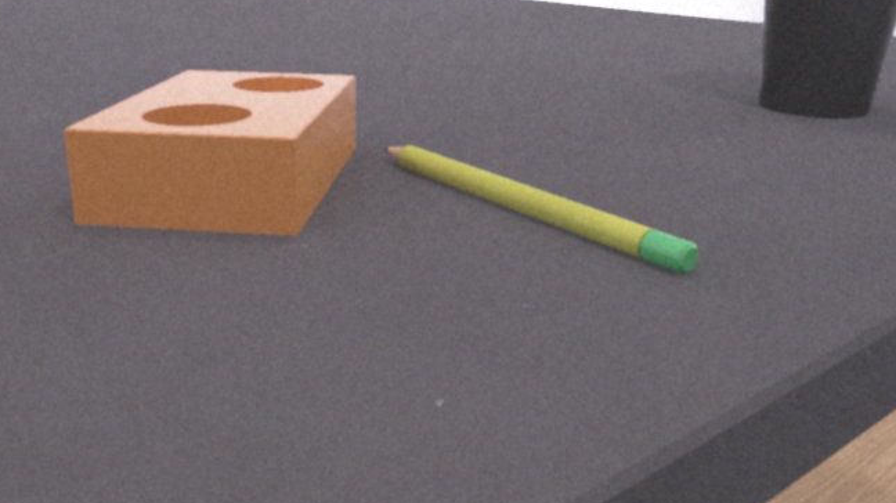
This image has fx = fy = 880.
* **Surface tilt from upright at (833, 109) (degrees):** 6°
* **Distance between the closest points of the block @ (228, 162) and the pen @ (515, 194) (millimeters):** 13 mm
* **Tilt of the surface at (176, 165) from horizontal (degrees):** 90°
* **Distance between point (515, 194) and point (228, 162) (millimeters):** 87 mm
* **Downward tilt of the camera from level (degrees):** 21°
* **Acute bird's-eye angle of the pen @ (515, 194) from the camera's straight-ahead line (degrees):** 39°
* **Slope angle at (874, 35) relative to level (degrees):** 84°
